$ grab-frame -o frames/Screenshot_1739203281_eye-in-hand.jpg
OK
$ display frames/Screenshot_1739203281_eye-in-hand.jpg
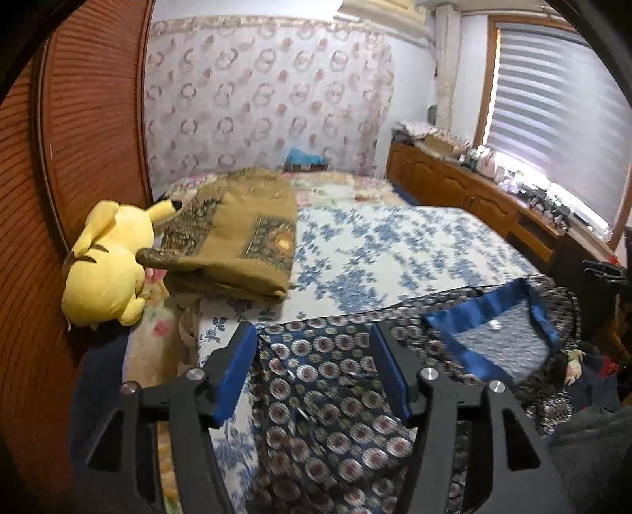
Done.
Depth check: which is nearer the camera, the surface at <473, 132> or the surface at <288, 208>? surface at <288, 208>
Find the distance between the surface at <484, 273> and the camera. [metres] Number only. 0.37
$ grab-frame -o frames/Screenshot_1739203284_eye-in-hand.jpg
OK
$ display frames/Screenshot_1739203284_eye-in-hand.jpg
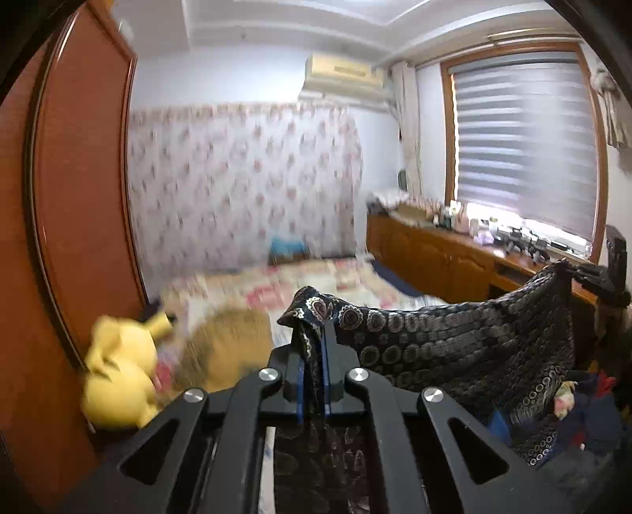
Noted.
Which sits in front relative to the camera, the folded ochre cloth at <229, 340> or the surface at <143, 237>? folded ochre cloth at <229, 340>
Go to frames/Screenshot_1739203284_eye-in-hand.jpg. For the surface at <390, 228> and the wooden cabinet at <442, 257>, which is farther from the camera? surface at <390, 228>
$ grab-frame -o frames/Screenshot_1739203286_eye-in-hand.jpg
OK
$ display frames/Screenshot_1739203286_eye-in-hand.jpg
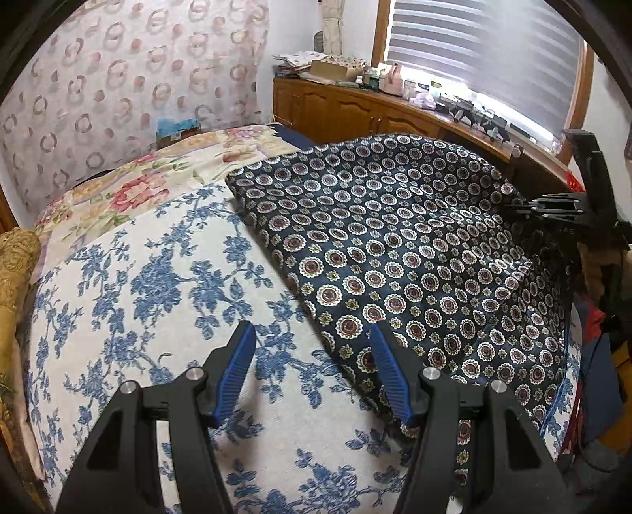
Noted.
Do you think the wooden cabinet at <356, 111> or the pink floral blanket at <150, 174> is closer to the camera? pink floral blanket
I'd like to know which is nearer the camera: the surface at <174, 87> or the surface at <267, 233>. surface at <267, 233>
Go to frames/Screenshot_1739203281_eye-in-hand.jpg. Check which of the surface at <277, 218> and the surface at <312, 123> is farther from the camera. surface at <312, 123>
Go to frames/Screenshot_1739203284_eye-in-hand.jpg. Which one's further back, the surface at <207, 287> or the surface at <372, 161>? surface at <372, 161>
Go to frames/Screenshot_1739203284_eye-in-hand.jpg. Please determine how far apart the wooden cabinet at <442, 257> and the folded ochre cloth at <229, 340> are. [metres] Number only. 1.66
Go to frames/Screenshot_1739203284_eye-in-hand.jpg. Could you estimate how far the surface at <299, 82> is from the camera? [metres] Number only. 1.82
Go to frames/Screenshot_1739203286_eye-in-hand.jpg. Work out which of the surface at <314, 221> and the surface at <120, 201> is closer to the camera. surface at <314, 221>
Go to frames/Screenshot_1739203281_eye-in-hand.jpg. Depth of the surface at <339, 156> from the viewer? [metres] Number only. 2.14
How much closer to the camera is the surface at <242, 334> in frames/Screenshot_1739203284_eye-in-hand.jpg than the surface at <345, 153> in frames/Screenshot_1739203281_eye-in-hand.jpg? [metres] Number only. 1.65
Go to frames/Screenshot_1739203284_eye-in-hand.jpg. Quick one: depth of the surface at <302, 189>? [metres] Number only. 2.22
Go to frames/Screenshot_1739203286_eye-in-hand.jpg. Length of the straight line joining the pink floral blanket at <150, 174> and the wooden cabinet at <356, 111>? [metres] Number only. 1.21
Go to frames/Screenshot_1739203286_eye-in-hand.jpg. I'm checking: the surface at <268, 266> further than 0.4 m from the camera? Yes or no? No.
